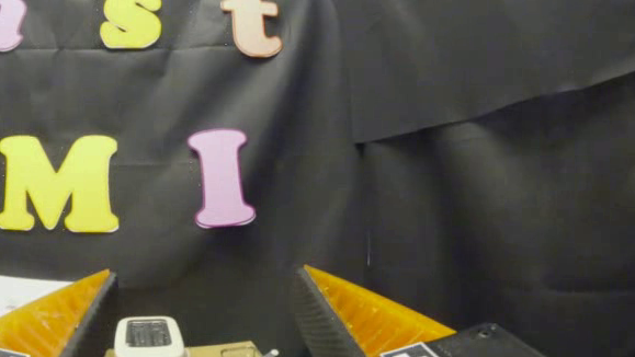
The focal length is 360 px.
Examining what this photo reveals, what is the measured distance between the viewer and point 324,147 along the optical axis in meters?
1.098

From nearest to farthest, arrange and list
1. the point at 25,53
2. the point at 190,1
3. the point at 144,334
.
the point at 144,334, the point at 25,53, the point at 190,1

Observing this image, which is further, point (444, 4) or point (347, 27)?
point (347, 27)

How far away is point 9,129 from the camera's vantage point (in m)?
0.689

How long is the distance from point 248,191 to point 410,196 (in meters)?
0.460

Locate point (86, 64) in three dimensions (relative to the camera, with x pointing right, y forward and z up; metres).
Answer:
(-0.659, 0.813, 0.380)

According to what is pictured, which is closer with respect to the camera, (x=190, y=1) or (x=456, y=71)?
(x=456, y=71)

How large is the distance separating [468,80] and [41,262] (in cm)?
121.6

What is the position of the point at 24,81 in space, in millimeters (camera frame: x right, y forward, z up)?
(-824, 716, 310)

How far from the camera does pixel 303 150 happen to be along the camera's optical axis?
3.566ft

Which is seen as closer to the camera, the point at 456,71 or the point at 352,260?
the point at 456,71

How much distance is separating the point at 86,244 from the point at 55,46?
2.287 ft

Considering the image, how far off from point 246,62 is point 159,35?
0.966ft

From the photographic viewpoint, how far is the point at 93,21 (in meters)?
0.825

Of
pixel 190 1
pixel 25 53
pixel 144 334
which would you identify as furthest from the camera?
pixel 190 1

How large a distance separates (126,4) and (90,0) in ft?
0.421

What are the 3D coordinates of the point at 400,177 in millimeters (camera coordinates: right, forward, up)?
(236, 970, -4)

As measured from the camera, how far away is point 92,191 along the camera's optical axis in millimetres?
816

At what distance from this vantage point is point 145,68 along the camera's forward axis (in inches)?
35.46

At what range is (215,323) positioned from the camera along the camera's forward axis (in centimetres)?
94.8

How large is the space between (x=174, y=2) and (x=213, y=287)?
1038 millimetres

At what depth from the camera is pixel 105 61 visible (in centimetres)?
84.4

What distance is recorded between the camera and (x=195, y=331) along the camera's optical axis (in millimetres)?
920
